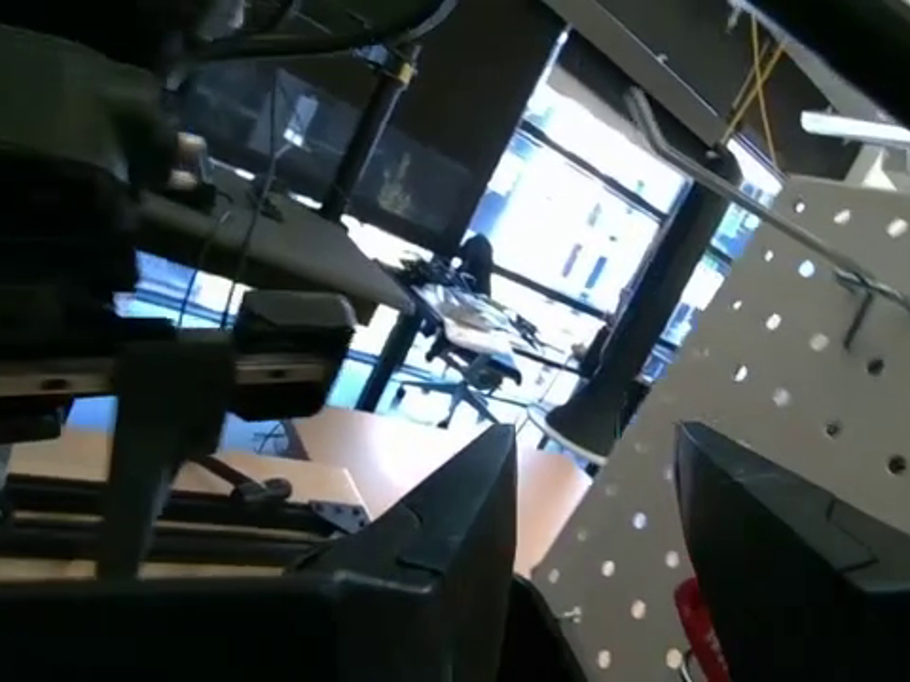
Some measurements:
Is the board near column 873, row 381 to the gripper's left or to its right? right
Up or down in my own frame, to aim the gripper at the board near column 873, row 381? Down
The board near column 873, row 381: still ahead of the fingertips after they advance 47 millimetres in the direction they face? Yes
